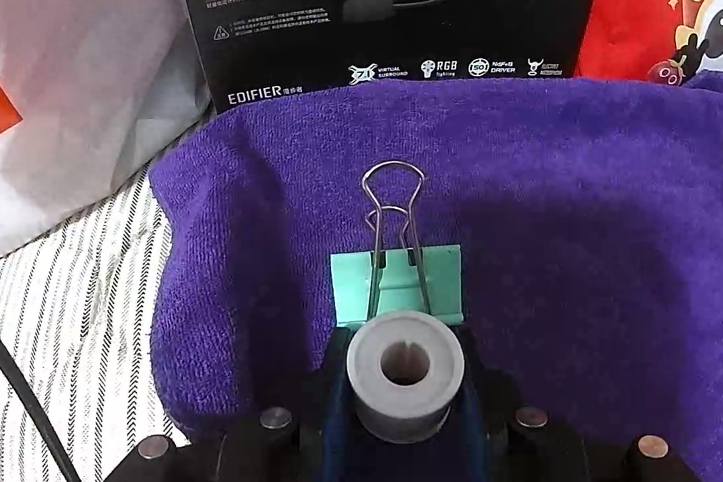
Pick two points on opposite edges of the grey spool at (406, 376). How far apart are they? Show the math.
Physical size ≈ 2.7 cm
Opposite edges: (353, 389), (464, 363)
Size in the image = √((464 - 353)² + (389 - 363)²) = 114 px
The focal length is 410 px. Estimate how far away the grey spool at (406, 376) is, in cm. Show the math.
Depth = focal length × physical size / size in the image = 410 × 2.7 / 114 = 9.7 cm
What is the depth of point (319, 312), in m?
0.135
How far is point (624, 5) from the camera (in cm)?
16.8
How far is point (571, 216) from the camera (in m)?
0.160
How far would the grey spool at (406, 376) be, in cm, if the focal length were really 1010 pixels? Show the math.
Depth = focal length × physical size / size in the image = 1010 × 2.7 / 114 = 23.9 cm
